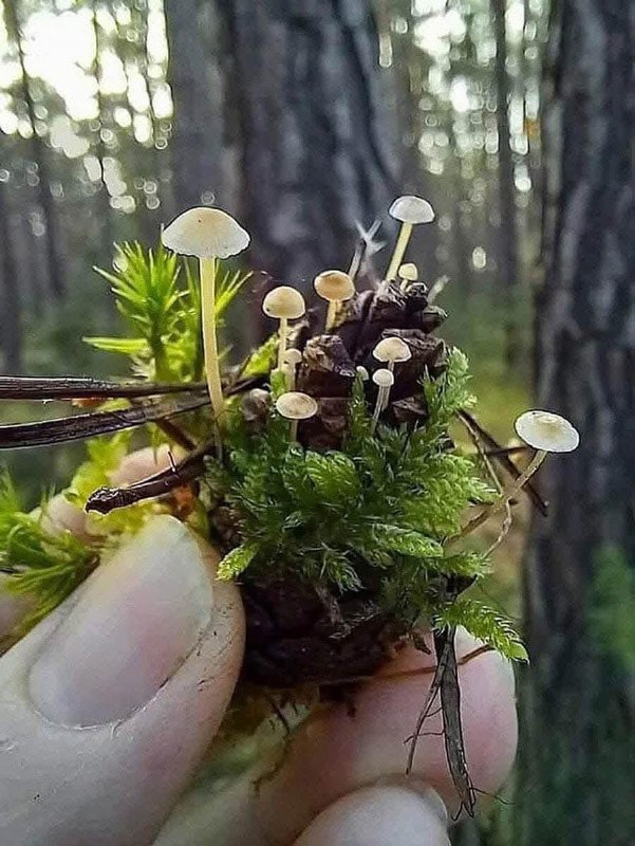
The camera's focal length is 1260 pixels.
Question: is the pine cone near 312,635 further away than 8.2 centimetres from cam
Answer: Yes.

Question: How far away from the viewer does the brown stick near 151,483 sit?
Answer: 14.6 centimetres.

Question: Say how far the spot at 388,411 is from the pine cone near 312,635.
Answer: 2.8 centimetres.

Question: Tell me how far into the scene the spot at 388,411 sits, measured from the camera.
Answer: 14.5 centimetres.

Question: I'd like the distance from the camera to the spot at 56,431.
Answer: 14.3 centimetres.

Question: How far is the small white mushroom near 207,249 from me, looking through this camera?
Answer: 13.6 centimetres.

